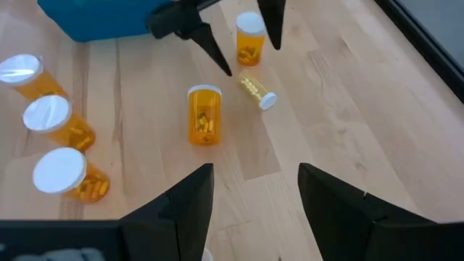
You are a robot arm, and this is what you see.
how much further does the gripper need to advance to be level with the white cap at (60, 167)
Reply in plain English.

For the fingertips to be even with the white cap at (60, 167), the arm must advance 9.7 cm.

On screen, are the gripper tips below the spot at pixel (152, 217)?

No.

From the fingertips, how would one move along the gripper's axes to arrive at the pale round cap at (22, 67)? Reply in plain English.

In the tool frame, the pale round cap at (22, 67) is offset from the fingertips by 25.8 cm left, 3.0 cm up and 18.6 cm forward.

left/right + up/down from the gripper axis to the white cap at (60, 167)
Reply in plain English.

Aligning the claw with the white cap at (60, 167) in gripper coordinates takes 17.3 cm left and 5.2 cm down.

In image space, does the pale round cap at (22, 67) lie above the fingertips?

Yes.

